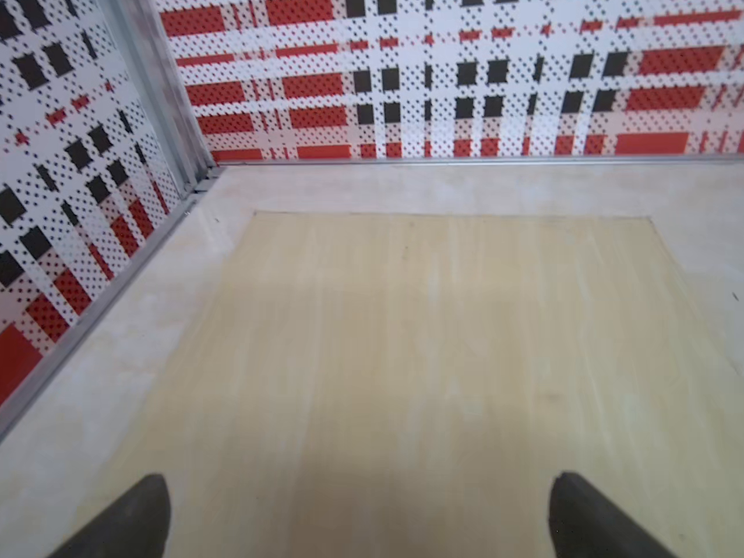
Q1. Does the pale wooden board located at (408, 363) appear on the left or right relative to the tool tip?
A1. right

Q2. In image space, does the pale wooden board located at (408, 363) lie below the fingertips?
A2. no

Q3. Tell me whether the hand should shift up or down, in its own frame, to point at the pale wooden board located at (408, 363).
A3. down

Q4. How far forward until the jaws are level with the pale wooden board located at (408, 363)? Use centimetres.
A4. 12.2

